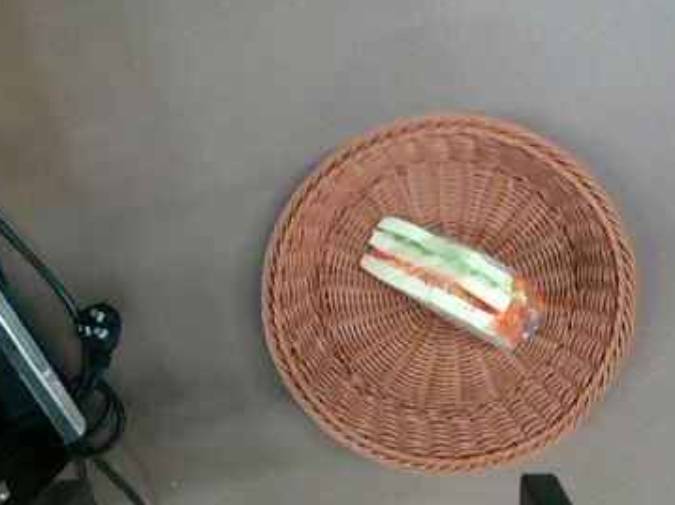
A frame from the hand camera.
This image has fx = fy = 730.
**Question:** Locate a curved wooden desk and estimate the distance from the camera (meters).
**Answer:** Not in this picture.

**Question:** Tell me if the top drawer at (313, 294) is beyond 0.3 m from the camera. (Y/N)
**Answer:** No top drawer in this image.

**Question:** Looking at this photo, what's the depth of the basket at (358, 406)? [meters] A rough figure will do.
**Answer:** About 0.62 m.

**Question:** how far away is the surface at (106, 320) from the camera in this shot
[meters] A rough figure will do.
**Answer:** About 0.63 m.

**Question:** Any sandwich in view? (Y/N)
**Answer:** Y.

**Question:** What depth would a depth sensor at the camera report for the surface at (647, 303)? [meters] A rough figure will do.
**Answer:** About 0.61 m.

